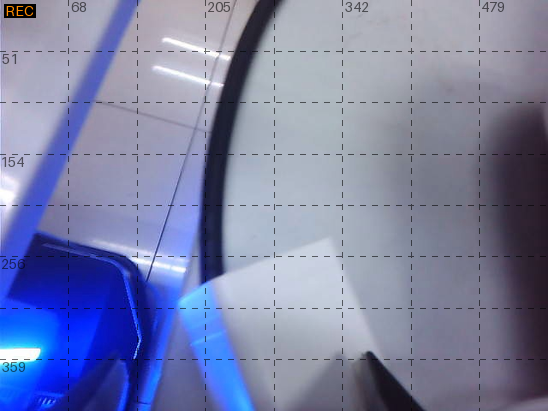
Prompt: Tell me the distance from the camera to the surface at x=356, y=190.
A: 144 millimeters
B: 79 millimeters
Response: A

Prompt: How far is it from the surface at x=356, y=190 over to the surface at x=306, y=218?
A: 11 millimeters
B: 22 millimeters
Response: B

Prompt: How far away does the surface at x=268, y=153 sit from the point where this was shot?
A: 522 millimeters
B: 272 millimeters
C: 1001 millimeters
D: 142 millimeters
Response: D

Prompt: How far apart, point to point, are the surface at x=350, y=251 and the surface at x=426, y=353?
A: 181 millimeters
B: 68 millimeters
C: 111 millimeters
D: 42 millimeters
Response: D

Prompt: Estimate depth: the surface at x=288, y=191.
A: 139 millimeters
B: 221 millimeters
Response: A

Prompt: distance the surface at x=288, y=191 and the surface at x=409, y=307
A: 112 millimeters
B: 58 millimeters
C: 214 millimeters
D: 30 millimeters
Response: B

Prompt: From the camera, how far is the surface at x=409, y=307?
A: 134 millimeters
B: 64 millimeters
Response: A

